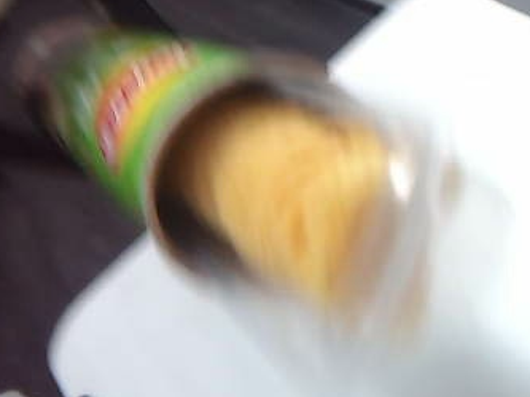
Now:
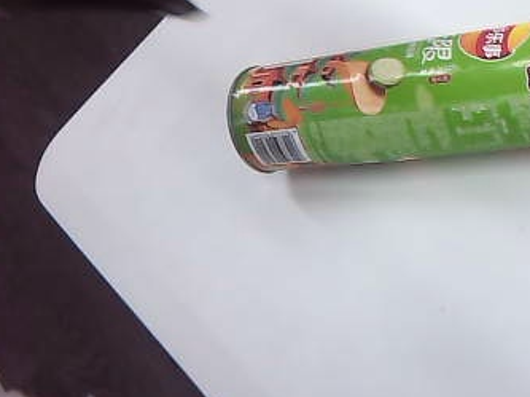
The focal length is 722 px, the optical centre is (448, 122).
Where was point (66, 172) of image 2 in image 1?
[83, 351]
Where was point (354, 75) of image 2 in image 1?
hidden
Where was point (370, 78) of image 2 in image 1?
hidden
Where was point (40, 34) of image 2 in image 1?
hidden
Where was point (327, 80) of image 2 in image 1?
hidden
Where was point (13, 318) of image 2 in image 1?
out of view
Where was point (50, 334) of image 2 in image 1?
out of view
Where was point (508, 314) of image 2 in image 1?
out of view
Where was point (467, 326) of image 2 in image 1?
out of view
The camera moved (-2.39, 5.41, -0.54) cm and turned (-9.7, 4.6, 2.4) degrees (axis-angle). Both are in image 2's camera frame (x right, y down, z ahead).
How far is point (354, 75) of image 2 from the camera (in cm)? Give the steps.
Same point in image 1: hidden, so can't triangulate
Depth by eye ~ 40.9 cm
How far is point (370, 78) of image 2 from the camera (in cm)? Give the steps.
Same point in image 1: hidden, so can't triangulate
Depth by eye ~ 40.4 cm
